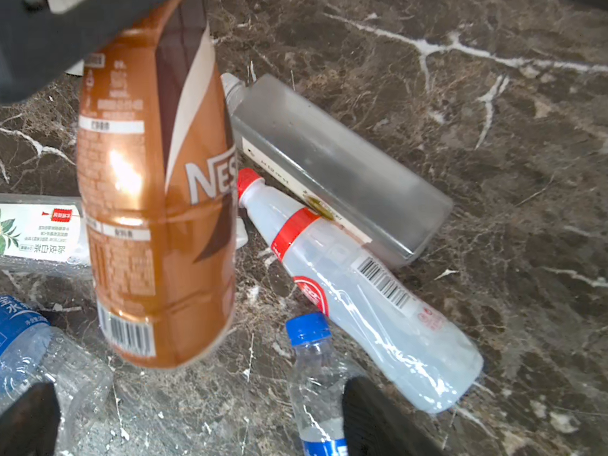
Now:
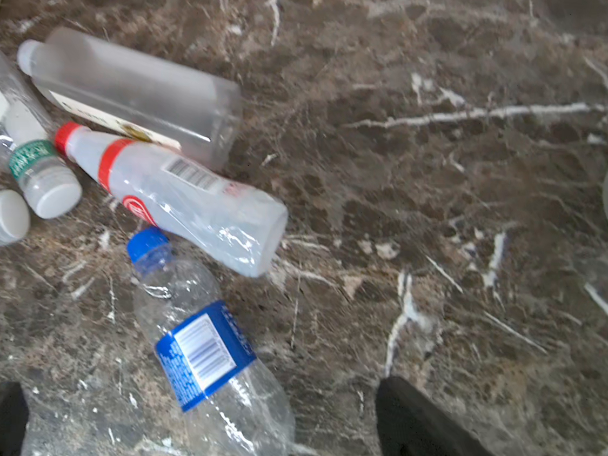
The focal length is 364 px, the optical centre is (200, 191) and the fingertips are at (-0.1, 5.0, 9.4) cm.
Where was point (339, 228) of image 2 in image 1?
[511, 377]
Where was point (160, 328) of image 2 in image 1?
[317, 425]
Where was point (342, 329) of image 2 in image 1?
out of view
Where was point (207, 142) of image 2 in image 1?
[407, 254]
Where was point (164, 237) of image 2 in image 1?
[327, 326]
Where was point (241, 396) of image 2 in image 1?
out of view
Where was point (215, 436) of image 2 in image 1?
out of view
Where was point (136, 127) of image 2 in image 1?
[325, 205]
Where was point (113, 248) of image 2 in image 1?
[260, 305]
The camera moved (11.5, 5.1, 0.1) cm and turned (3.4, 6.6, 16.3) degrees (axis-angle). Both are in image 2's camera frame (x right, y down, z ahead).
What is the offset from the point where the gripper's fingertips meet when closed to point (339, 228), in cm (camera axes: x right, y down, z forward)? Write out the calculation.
In image 1: (511, 377)
Lens distortion: small
Without the rotation = (511, 377) rotated by (-3.4, -6.6, -16.3) degrees = (489, 302)
Disparity in x = 489 - 339 = 150 px
Pixels from centre = 489 - 200 = 289 px
Depth = (focal length * move right - pixels from centre * move ahead) / disparity = (364 * 11.5 - 289 * 0.1) / 150 = (4186 - 28.9) / 150 = 4157.1 / 150 = 27.7 cm
Right of the camera: about 10.5 cm
Down from the camera: about 2.6 cm
Offset = (right, down, depth) - fingertips = (10.5, 2.6, 27.7) - (-0.1, 5.0, 9.4) = (10.6, -2.4, 18.3) cm
If I closed now, would that point be between the fingertips? no
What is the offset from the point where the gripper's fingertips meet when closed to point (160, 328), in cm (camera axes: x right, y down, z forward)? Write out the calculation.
In image 1: (317, 425)
Lens distortion: small
Without the rotation = (317, 425) rotated by (-3.4, -6.6, -16.3) degrees = (339, 409)
Disparity in x = 339 - 160 = 179 px
Pixels from centre = 339 - 200 = 139 px
Depth = (focal length * move right - pixels from centre * move ahead) / disparity = (364 * 11.5 - 139 * 0.1) / 179 = (4186 - 13.9) / 179 = 4172.1 / 179 = 23.3 cm
Right of the camera: about -2.6 cm
Down from the camera: about 8.2 cm
Offset = (right, down, depth) - fingertips = (-2.6, 8.2, 23.3) - (-0.1, 5.0, 9.4) = (-2.5, 3.2, 13.9) cm
If I closed now, would that point be between the fingertips? no
